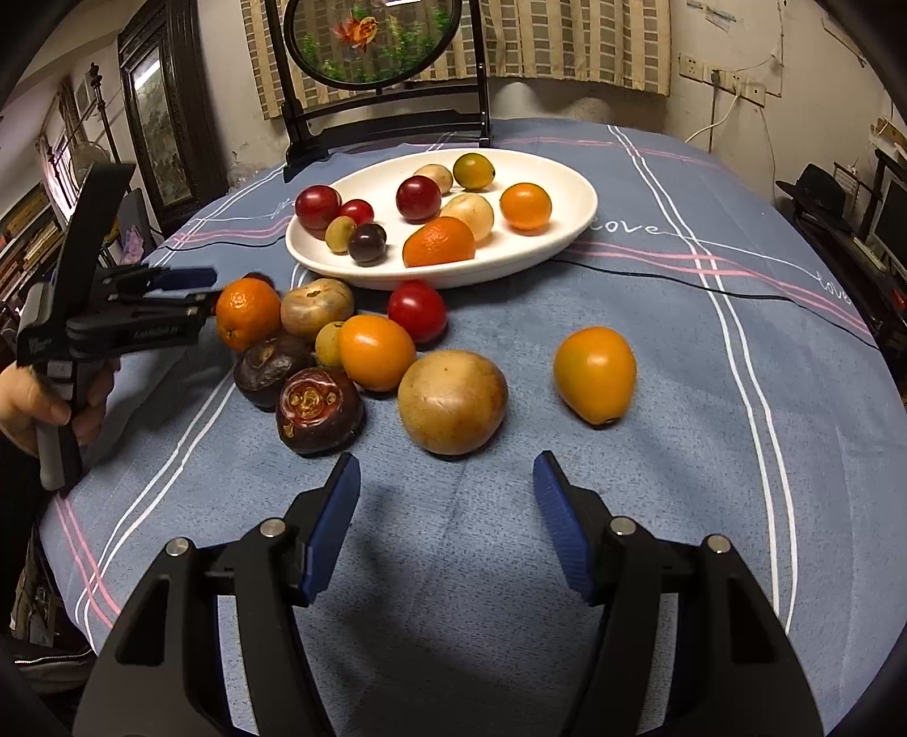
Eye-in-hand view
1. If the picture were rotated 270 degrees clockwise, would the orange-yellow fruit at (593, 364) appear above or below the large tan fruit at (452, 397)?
Above
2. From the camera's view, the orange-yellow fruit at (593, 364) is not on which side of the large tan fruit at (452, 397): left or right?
Left
